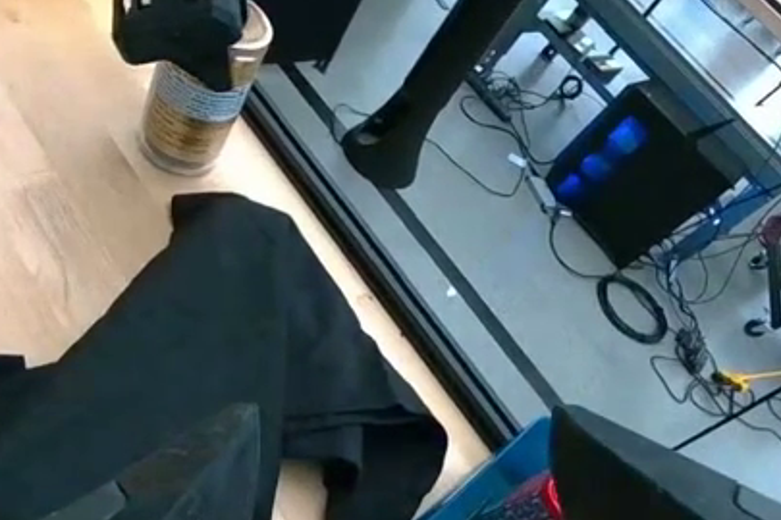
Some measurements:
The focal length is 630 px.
| sideways alignment to the black cloth seen at x=228, y=328 (inches) | left 3.0 |
| the tan cylinder up/down from approach axis (gripper frame) (inches) | up 1.6 |
| end effector advance needed to reach the tan cylinder (inches) | 12.6 |
